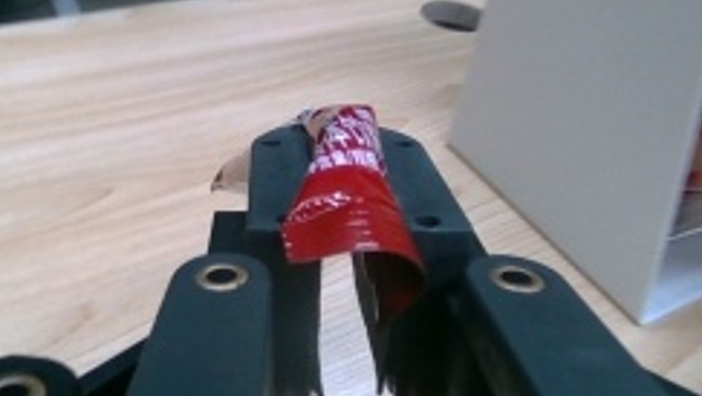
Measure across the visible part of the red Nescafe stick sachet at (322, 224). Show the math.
Actual size ≈ 1.6 cm
Edge pixels: (284, 237), (394, 202)
Size in pixels = √((394 − 284)² + (237 − 202)²) = 115 px
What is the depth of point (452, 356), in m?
0.079
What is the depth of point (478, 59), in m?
0.292
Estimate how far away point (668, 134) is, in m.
0.216
